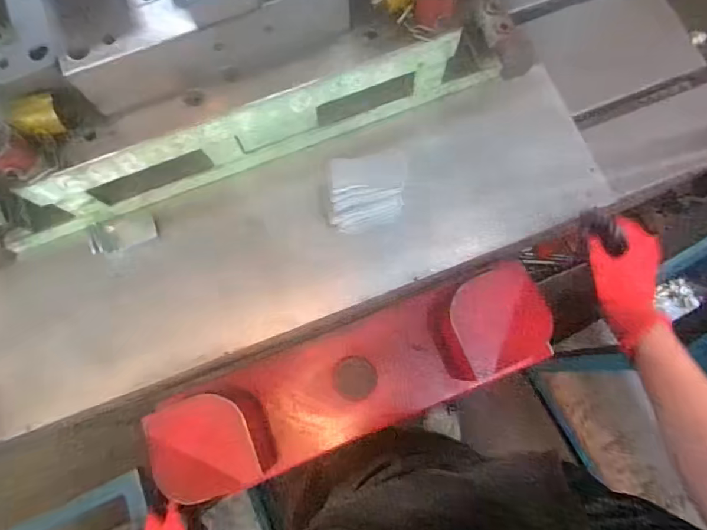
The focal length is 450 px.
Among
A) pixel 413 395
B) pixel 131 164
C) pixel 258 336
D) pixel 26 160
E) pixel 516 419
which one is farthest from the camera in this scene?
pixel 516 419

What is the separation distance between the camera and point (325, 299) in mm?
584

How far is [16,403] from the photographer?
539mm

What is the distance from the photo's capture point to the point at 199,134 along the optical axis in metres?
0.502

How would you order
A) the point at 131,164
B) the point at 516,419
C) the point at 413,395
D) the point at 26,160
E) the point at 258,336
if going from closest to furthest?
1. the point at 26,160
2. the point at 131,164
3. the point at 258,336
4. the point at 413,395
5. the point at 516,419

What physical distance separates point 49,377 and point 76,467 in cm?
63.6

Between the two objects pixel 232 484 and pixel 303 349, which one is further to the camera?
pixel 303 349

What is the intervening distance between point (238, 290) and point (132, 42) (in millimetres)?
295

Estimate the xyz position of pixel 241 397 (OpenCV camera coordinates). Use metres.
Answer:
(-0.154, 0.182, 0.623)

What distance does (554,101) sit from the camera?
615 mm

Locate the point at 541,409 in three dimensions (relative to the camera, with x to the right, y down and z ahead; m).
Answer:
(0.544, 0.418, 1.317)

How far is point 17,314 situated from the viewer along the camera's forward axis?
21.62 inches

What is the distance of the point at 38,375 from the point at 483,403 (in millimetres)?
1172

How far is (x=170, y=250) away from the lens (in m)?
0.583

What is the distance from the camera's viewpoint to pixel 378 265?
1.909ft

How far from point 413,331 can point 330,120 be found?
1.051ft

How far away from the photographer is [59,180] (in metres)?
0.487

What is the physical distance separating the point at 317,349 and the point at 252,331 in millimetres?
125

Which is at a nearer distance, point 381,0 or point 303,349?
point 381,0

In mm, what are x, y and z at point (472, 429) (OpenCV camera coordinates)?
(361, 501, 1382)

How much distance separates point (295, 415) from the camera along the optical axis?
0.636 metres

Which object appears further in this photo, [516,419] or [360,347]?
[516,419]

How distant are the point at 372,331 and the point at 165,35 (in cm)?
45.0
